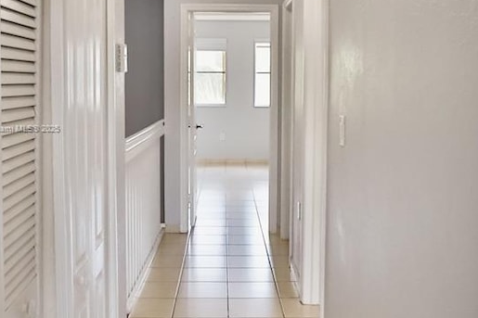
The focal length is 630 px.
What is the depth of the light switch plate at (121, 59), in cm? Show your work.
Opposite edges: (121, 43), (121, 74)
True size ≈ 13.2 cm
Size in pixels = 74 - 43 = 31 px
Distance = focal length × true size / size in pixels = 630 × 13.2 / 31 = 268.3 cm
